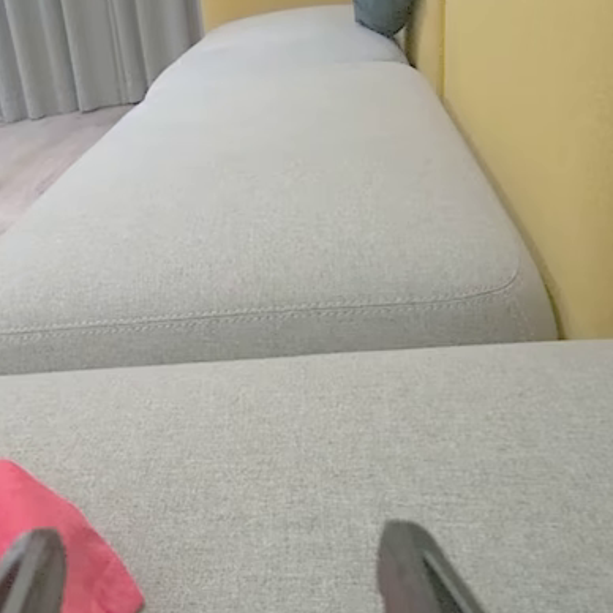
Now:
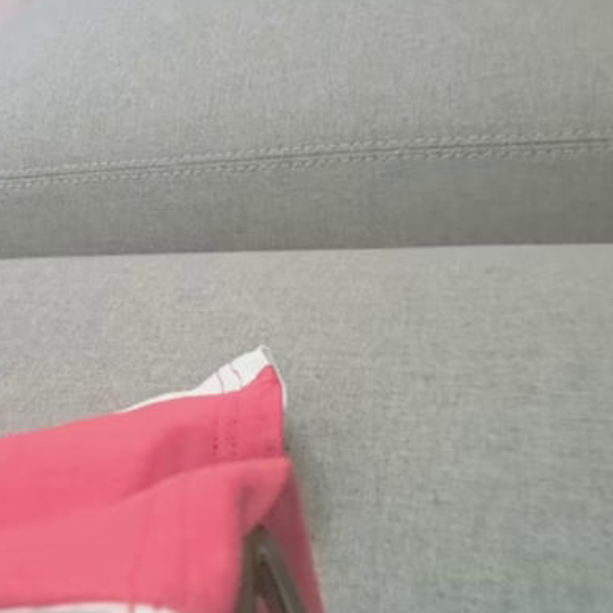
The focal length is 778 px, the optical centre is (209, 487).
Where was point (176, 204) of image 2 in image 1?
[137, 349]
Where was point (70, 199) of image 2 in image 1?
[57, 348]
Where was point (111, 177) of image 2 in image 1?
[89, 332]
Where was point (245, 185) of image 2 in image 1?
[187, 335]
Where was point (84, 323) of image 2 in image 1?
[100, 389]
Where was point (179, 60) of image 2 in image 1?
[135, 259]
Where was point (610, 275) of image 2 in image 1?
[422, 352]
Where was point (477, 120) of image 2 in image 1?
[341, 292]
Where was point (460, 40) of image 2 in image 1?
[326, 246]
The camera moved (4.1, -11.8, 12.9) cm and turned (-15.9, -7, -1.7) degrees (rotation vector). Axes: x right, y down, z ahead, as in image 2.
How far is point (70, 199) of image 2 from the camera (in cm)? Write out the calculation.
Same point in image 1: (57, 348)
Lens distortion: small
Corrected for the turn = (57, 348) rotated by (15.9, 7, 1.7) degrees = (153, 108)
Shift in y = 108 − 199 = -91 px
Pixels from centre = 108 − 487 = -379 px
Depth = (focal length × move down − pixels from centre × move ahead) / shift = (778 × (-11.8) − (-379) × 12.9) / (-91) = (-9180.4 − (-4889.1)) / (-91) = -4291.3 / (-91) = 47.2 cm
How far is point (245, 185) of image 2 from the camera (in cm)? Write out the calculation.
Same point in image 1: (187, 335)
Lens distortion: small
Corrected for the turn = (187, 335) rotated by (15.9, 7, 1.7) degrees = (294, 91)
Shift in y = 91 − 185 = -94 px
Pixels from centre = 91 − 487 = -396 px
Depth = (focal length × move down − pixels from centre × move ahead) / shift = (778 × (-11.8) − (-396) × 12.9) / (-94) = (-9180.4 − (-5108.4)) / (-94) = -4072 / (-94) = 43.3 cm
